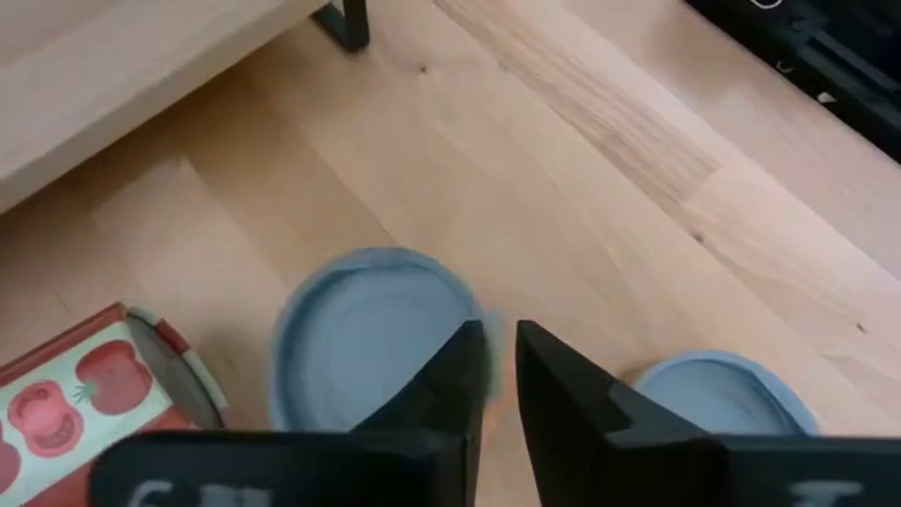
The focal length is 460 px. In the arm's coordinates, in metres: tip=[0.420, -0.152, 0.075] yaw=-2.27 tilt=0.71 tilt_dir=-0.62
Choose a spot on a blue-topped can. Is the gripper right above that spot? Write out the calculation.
Blue-topped can: at (369, 338)
Where the gripper would land: (493, 372)
Error right in the image ≈ -0.039 m
Error up in the image ≈ 0.005 m
Image right, in the arm's axes = (cos(yaw), sin(yaw)) = (cos(-2.27), sin(-2.27)) = (-0.644, -0.765)
Image up, in the arm's axes = (-sin(yaw), cos(yaw)) = (0.765, -0.644)
Move = error right · image right + error up · image up = -0.039 · (-0.644, -0.765) + 0.005 · (0.765, -0.644) = (0.029, 0.027) m
Goal = tip + move = (0.420, -0.152) + (0.029, 0.027) = (0.449, -0.125) m
Length of the move = √(0.029² + 0.027²) = 0.040 m
Lined up (within 0.02 m)? 0.040 ≥ 0.02, so no
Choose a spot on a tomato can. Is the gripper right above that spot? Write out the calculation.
Tomato can: at (71, 409)
Where the gripper would land: (493, 372)
Error right in the image ≈ -0.111 m
Error up in the image ≈ -0.016 m
Image right, in the arm's axes = (cos(yaw), sin(yaw)) = (cos(-2.27), sin(-2.27)) = (-0.644, -0.765)
Image up, in the arm's axes = (-sin(yaw), cos(yaw)) = (0.765, -0.644)
Move = error right · image right + error up · image up = -0.111 · (-0.644, -0.765) + (-0.016) · (0.765, -0.644) = (0.059, 0.095) m
Goal = tip + move = (0.420, -0.152) + (0.059, 0.095) = (0.479, -0.057) m
Length of the move = √(0.059² + 0.095²) = 0.112 m
Lined up (within 0.02 m)? 0.112 ≥ 0.02, so no
